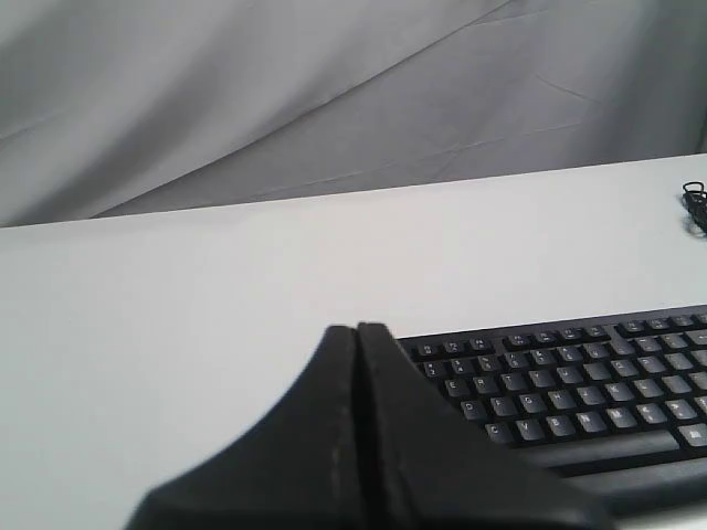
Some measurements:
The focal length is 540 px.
- In the wrist camera's image, what's the vertical gap between the keyboard at (x=598, y=400) and the gripper's pointing direction?
[A] down: 137 millimeters [B] up: 137 millimeters
- A
- Check whether the keyboard at (x=598, y=400) lies right of the TCP.
[A] No [B] Yes
- B
- What's the remaining forward stroke to the keyboard at (x=598, y=400)?
[A] 179 millimeters [B] 388 millimeters
- A
